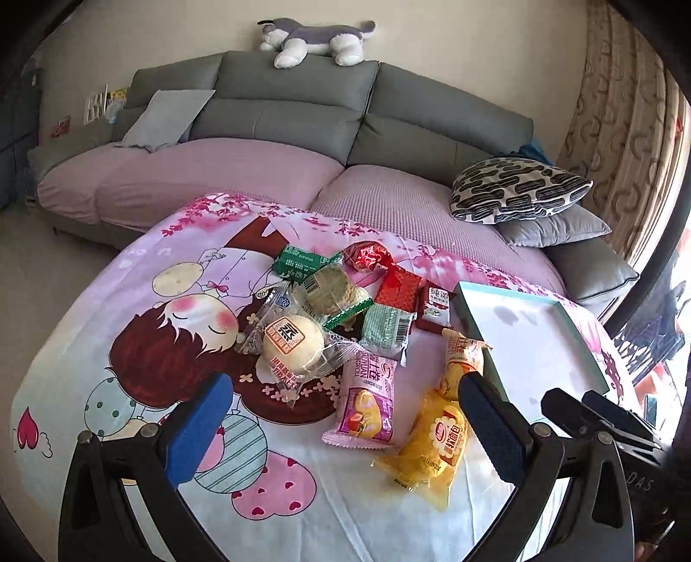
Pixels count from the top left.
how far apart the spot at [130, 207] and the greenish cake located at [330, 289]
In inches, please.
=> 27.7 inches.
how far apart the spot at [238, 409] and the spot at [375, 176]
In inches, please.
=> 29.6 inches.
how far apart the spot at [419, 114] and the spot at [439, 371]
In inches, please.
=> 40.3 inches.
